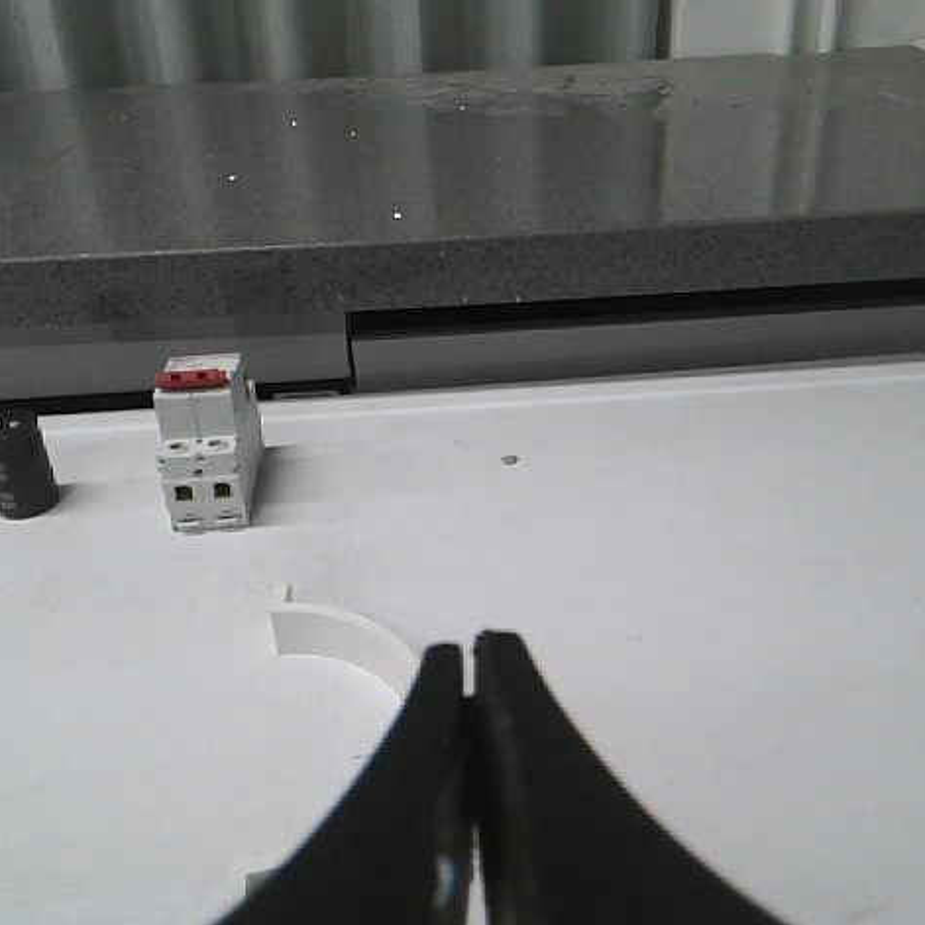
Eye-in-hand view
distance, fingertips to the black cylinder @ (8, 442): 16.1 in
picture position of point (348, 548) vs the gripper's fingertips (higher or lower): higher
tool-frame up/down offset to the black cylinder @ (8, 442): down: 3.5 in
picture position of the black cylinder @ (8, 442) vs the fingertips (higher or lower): higher
